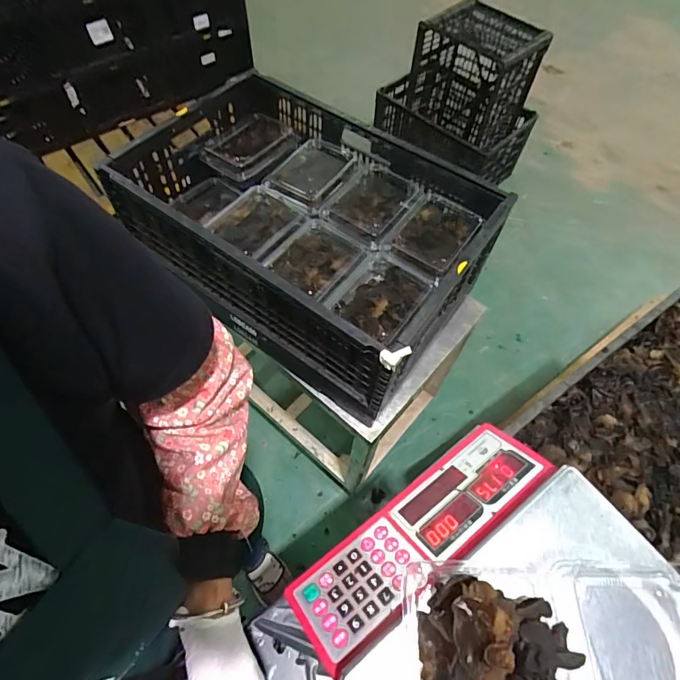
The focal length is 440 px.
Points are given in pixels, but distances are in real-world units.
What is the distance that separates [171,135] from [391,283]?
516mm

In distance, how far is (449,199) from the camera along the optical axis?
79.4 cm

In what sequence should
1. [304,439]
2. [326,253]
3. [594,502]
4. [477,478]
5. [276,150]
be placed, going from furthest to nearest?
[304,439], [276,150], [326,253], [477,478], [594,502]

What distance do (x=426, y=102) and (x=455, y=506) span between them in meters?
1.973

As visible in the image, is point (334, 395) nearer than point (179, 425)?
No

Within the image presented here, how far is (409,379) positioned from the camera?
0.841 meters

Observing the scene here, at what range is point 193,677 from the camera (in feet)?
1.078

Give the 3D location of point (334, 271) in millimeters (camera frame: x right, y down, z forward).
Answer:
(-9, -113, 725)

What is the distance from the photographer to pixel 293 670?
43.8 cm

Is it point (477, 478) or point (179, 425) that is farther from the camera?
point (477, 478)

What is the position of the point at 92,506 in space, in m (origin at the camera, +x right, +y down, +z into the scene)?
(-0.126, 0.085, 0.224)

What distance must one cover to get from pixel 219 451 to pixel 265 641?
218mm

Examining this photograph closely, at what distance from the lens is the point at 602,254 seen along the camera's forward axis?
5.588 feet

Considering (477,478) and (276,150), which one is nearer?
(477,478)

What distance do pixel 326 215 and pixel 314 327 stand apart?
0.233m

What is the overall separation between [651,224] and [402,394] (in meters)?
1.514

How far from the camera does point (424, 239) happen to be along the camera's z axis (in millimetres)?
768

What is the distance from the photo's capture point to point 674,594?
38.6 centimetres

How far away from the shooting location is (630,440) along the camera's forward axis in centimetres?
67.8

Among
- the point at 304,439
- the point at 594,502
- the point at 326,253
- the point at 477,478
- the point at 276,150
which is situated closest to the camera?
the point at 594,502

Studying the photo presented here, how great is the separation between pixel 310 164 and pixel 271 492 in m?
0.891

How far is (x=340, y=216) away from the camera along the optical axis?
2.543 ft

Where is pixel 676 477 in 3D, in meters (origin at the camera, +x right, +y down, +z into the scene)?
(0.496, 0.202, 0.652)
